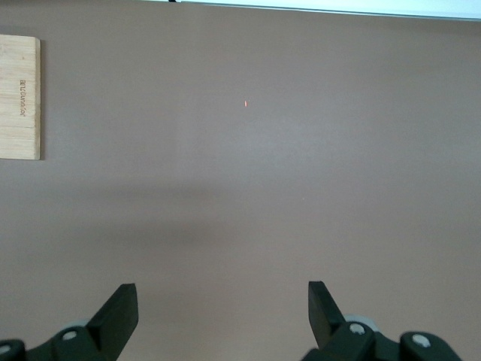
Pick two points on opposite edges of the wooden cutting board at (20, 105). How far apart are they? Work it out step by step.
True size ~ 23.3 cm
Opposite edges: (20, 36), (20, 159)
Size in pixels = 159 - 36 = 123 px
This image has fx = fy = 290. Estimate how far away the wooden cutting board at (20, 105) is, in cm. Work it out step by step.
Distance from the camera = focal length * true size / size in pixels = 290 * 23.3 / 123 = 54.9 cm
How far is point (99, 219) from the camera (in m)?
0.601
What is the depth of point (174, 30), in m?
0.573
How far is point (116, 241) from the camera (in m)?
0.606
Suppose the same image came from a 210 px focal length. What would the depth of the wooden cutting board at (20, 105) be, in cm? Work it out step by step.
Distance from the camera = focal length * true size / size in pixels = 210 * 23.3 / 123 = 39.8 cm
